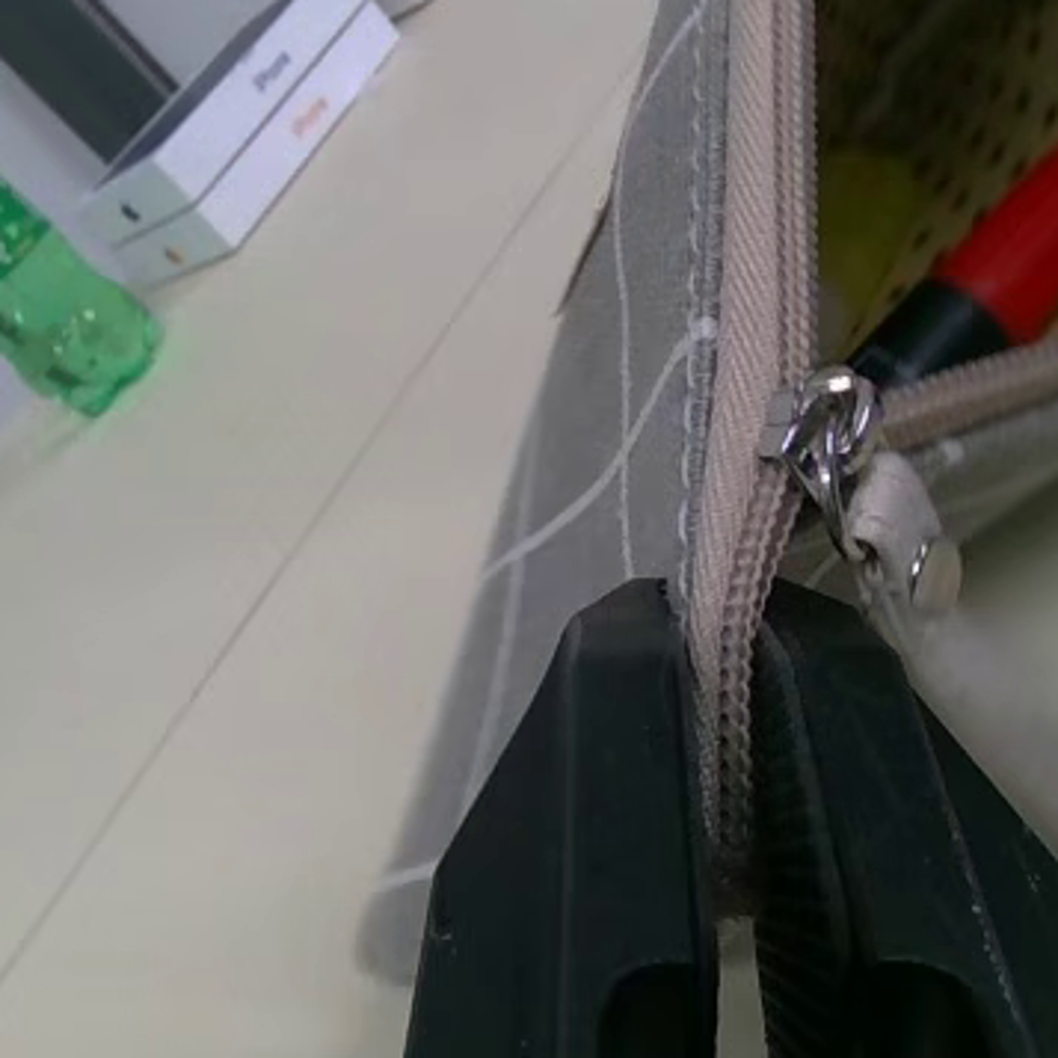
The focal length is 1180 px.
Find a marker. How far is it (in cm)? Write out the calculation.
Position in the image: (991, 297)
Opposite edges: (966, 238), (1049, 322)
Size in pixels = √((1049 − 966)² + (322 − 238)²) = 118 px
True size ≈ 1.8 cm
Distance from the camera = focal length × true size ÷ size in pixels = 1180 × 1.8 ÷ 118 = 18.0 cm
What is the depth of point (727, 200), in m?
0.100
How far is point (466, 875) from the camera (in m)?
0.066
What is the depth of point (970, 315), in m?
0.166
